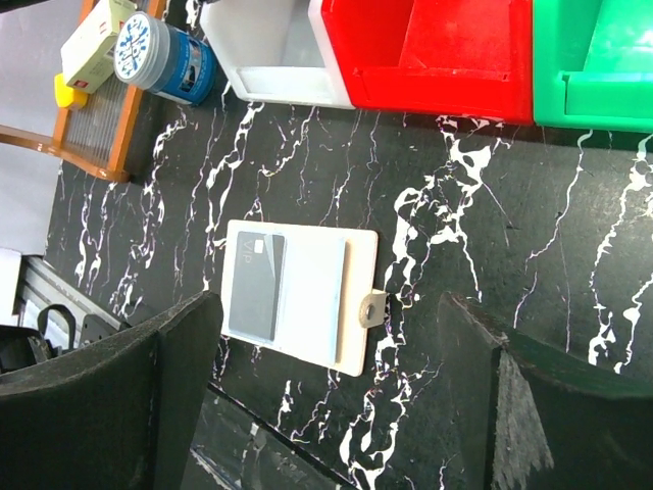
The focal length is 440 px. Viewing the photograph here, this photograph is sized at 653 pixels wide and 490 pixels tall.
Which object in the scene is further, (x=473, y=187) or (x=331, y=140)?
(x=331, y=140)

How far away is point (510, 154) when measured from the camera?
0.26 meters

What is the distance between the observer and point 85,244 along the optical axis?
0.59 m

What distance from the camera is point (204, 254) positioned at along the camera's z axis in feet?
1.43

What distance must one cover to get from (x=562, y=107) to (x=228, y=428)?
36.7cm

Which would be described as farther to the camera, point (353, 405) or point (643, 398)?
point (353, 405)

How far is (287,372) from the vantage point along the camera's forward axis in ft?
1.18

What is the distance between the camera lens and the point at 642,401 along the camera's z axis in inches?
1.82

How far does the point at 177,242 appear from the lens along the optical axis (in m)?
0.47

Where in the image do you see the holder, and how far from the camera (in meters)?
(305, 295), 0.340 meters

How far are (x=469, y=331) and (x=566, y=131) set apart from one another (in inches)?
7.33

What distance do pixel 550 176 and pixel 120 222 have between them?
1.562 feet

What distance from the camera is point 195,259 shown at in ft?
1.46

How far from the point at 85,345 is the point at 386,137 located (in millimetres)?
479

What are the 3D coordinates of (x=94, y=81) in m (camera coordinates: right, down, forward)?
(-0.278, -0.196, 0.543)

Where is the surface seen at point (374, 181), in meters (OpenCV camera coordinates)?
(0.035, -0.046, 0.320)

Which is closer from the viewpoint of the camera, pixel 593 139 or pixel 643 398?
pixel 643 398

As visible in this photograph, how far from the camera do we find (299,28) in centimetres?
37.7

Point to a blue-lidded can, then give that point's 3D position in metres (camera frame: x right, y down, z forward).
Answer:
[167,56], at (-0.142, -0.169, 0.404)
